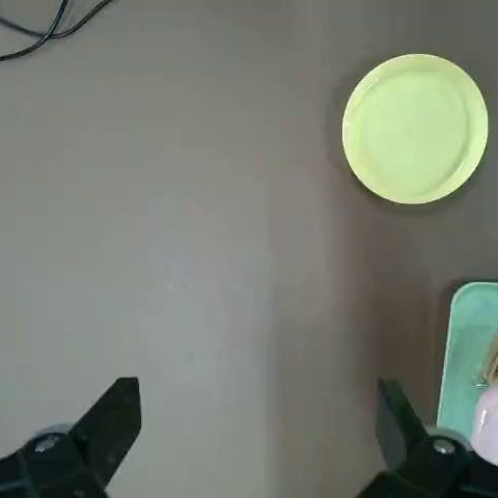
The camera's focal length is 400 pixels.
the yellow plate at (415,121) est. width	7.3in
